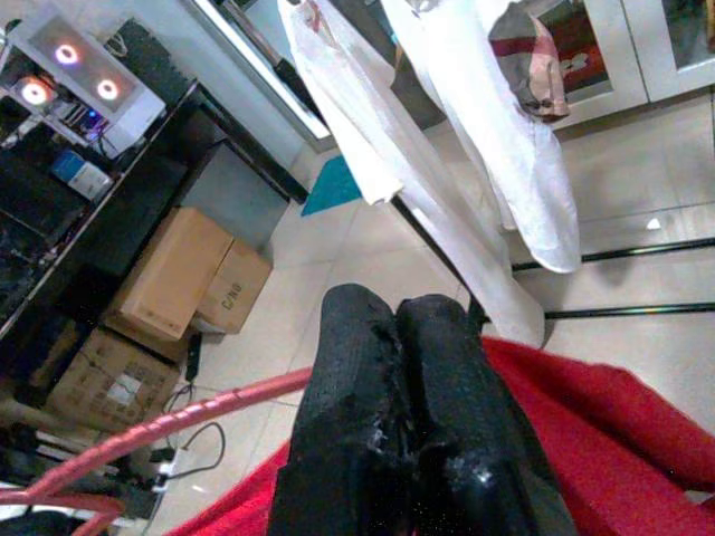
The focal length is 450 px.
Input: Depth reading at the point at (415, 180)? Tell me briefly.
Output: Roughly 606 millimeters from the viewpoint.
Input: distance camera the point at (60, 163)
Answer in a sentence.
Output: The camera is 1386 millimeters from the point at (60, 163).
Input: Is the gap between the camera and the point at (610, 251) smaller than 550 millimeters? Write 1 for yes and 0 for no.
Output: 0
Input: camera to the point at (107, 105) distance pls
Answer in a sentence.
Output: I'd say 1386 millimeters.
Input: Compute the norm of the vector from the point at (415, 180) to the point at (107, 105). Answer in a sentence.
Output: That's roughly 1223 millimeters.
Input: in the picture how much farther away the point at (169, 475) is than the point at (362, 66)
Tell me briefly.
Output: Approximately 922 millimeters.
Input: Does the point at (646, 166) lie beyond 2500 millimeters of the camera? Write 1 for yes and 0 for no.
Output: 0
Input: What distance separates the point at (362, 66) from the point at (60, 163)? Tell me briefly.
Output: About 1246 millimeters.
